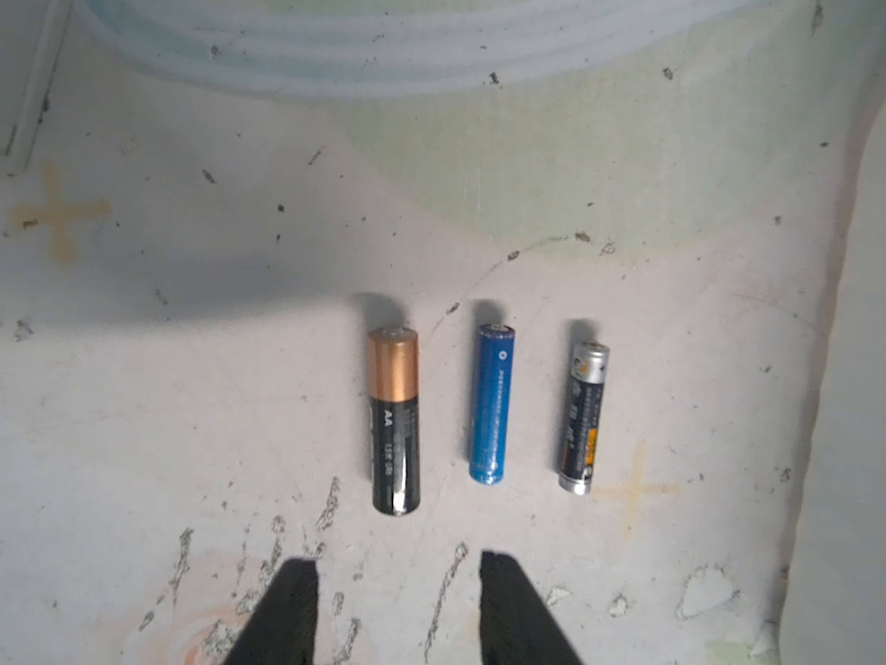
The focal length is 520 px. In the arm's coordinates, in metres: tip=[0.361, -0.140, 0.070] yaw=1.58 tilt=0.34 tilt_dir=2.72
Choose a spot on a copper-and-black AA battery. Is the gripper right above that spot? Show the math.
Copper-and-black AA battery: pixel (391, 342)
Where the gripper would land: (375, 431)
Error right in the image ~ 0.004 m
Error up in the image ~ 0.024 m
Image right, in the arm's axes = (cos(yaw), sin(yaw)) = (cos(1.58), sin(1.58)) = (-0.009, 1.000)
Image up, in the arm's axes = (-sin(yaw), cos(yaw)) = (-1.000, -0.009)
Move = error right * image right + error up * image up = 0.004 * (-0.009, 1.000) + 0.024 * (-1.000, -0.009) = (-0.024, 0.004) m
Goal = tip + move = (0.361, -0.140) + (-0.024, 0.004) = (0.337, -0.136) m
Distance to move = sqrt((-0.024)**2 + 0.004**2) = 0.024 m
Lined up (within 0.02 m)? 0.024 >= 0.02, so no
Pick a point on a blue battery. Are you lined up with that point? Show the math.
Blue battery: pixel (498, 336)
Where the gripper would land: (375, 431)
Error right in the image ~ 0.035 m
Error up in the image ~ 0.023 m
Image right, in the arm's axes = (cos(yaw), sin(yaw)) = (cos(1.58), sin(1.58)) = (-0.009, 1.000)
Image up, in the arm's axes = (-sin(yaw), cos(yaw)) = (-1.000, -0.009)
Move = error right * image right + error up * image up = 0.035 * (-0.009, 1.000) + 0.023 * (-1.000, -0.009) = (-0.023, 0.035) m
Goal = tip + move = (0.361, -0.140) + (-0.023, 0.035) = (0.338, -0.105) m
Distance to move = sqrt((-0.023)**2 + 0.035**2) = 0.042 m
Lined up (within 0.02 m)? 0.042 >= 0.02, so no
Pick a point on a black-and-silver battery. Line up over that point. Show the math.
Black-and-silver battery: pixel (590, 355)
Where the gripper would land: (375, 431)
Error right in the image ~ 0.063 m
Error up in the image ~ 0.016 m
Image right, in the arm's axes = (cos(yaw), sin(yaw)) = (cos(1.58), sin(1.58)) = (-0.009, 1.000)
Image up, in the arm's axes = (-sin(yaw), cos(yaw)) = (-1.000, -0.009)
Move = error right * image right + error up * image up = 0.063 * (-0.009, 1.000) + 0.016 * (-1.000, -0.009) = (-0.017, 0.063) m
Goal = tip + move = (0.361, -0.140) + (-0.017, 0.063) = (0.344, -0.077) m
Distance to move = sqrt((-0.017)**2 + 0.063**2) = 0.065 m
Lined up already (within 0.02 m)? 0.065 >= 0.02, so no
